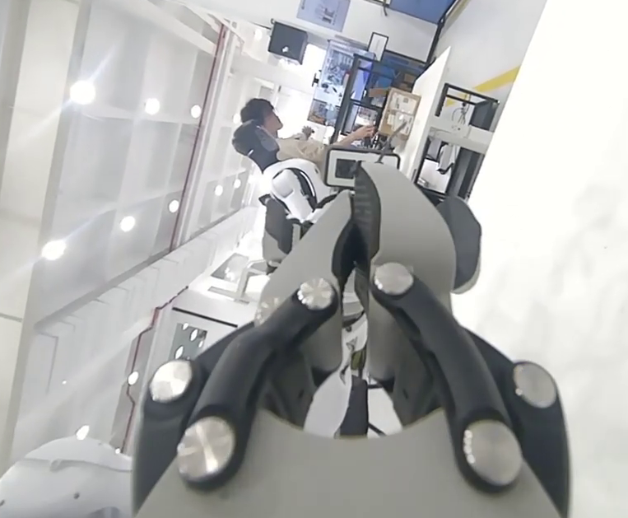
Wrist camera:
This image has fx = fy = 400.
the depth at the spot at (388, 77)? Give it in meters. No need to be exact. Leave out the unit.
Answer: 3.8
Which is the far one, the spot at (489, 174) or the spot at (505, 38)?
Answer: spot at (505, 38)
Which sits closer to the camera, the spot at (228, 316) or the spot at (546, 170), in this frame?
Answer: spot at (546, 170)
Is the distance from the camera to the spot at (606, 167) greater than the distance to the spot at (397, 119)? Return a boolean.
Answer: False
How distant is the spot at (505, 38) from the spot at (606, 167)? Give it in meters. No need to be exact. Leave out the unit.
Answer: 2.5
